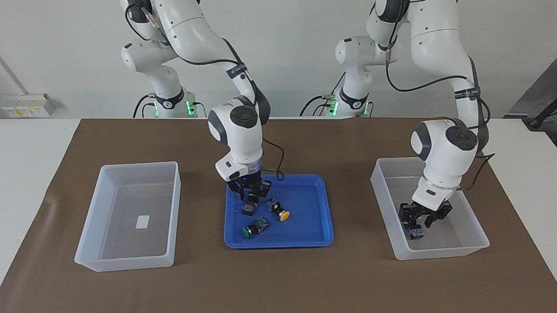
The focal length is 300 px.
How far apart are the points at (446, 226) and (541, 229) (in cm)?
31.4
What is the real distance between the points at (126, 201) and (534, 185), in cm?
143.6
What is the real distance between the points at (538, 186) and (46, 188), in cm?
172.5
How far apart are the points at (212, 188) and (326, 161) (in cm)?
43.0
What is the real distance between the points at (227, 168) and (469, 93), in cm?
64.9
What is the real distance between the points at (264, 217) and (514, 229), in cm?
81.1
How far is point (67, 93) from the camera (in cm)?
185.4
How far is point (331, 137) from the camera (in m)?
1.193
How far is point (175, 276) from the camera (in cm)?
85.9
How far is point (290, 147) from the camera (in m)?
1.160
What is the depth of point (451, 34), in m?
0.719
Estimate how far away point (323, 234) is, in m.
0.941
